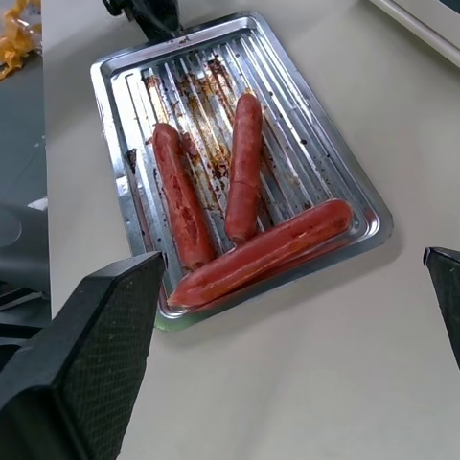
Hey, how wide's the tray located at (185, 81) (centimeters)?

14.8

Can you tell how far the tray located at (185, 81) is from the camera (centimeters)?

29.9

